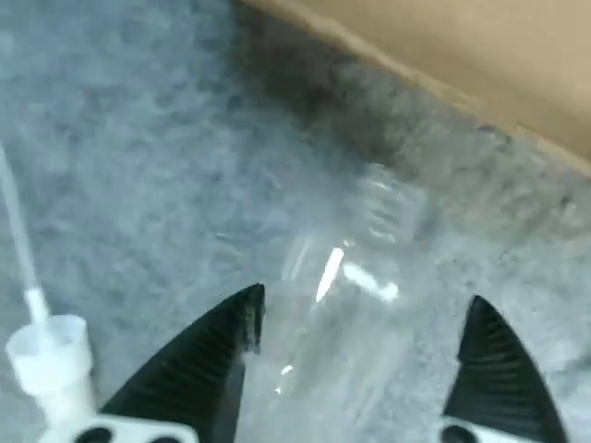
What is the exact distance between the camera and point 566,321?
14.1 centimetres

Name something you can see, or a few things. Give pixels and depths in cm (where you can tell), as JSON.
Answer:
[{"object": "box wall", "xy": [443, 47], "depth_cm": 11.7}, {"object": "clear bottle", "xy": [369, 242]}]

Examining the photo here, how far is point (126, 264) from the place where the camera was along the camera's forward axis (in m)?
0.143

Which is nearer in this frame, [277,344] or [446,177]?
[446,177]

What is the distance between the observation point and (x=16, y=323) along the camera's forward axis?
0.500ft

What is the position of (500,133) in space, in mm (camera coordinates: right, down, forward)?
(58, -26, 124)

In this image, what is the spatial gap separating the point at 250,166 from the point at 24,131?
7.2 cm

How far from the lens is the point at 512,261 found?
0.136m

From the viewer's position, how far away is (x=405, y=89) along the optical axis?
122 millimetres

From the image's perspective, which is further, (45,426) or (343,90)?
(45,426)

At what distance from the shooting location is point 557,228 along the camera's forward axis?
132mm

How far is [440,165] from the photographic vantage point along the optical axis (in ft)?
0.419

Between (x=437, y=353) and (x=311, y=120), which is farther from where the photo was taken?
(x=437, y=353)

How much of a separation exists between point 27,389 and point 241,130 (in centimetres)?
11.8

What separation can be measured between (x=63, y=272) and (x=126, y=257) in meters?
0.024

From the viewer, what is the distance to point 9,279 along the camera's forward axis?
0.482ft

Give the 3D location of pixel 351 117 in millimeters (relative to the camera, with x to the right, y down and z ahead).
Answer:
(14, -31, 125)

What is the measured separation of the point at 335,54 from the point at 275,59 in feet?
0.057
